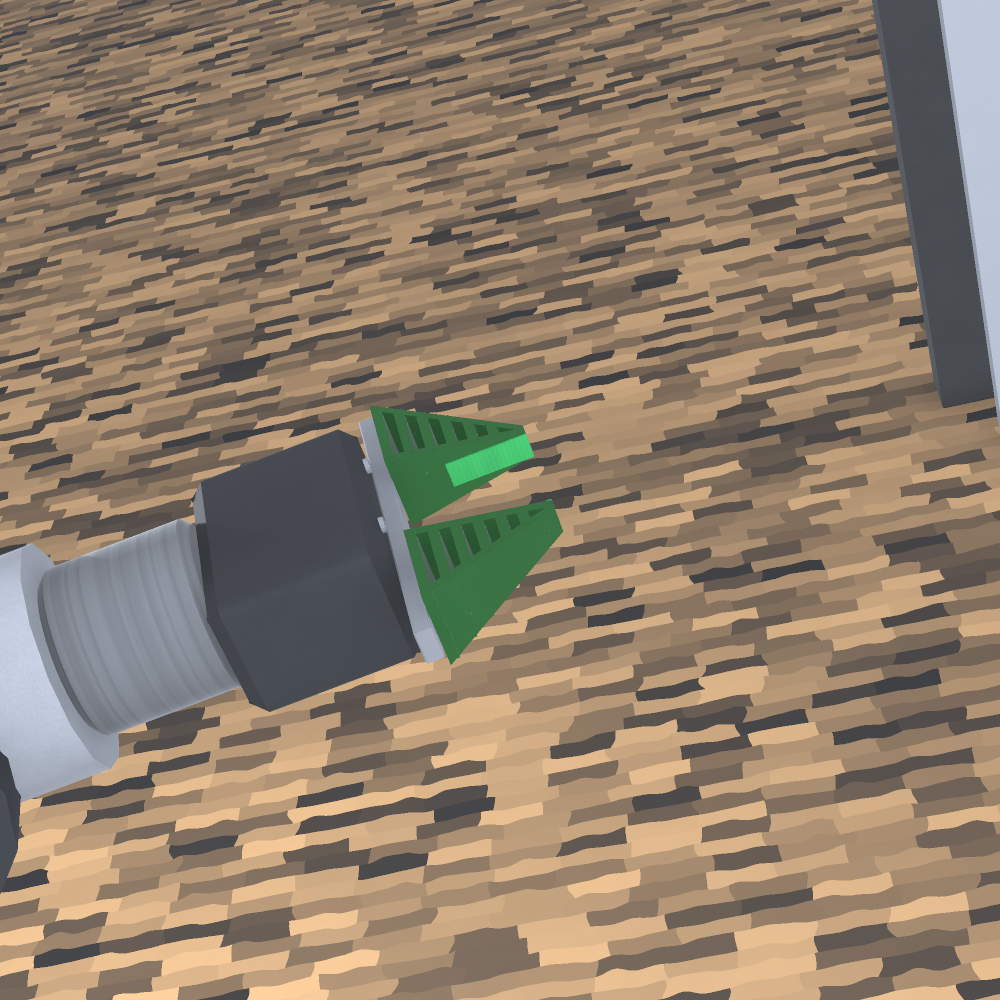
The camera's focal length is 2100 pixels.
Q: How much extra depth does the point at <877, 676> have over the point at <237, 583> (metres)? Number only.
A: 1.54
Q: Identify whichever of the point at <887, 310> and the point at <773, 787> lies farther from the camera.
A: point at <887, 310>
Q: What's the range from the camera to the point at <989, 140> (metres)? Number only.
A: 2.23
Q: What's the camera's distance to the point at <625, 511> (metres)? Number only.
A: 2.52
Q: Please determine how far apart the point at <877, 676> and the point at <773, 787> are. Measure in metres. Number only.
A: 0.18
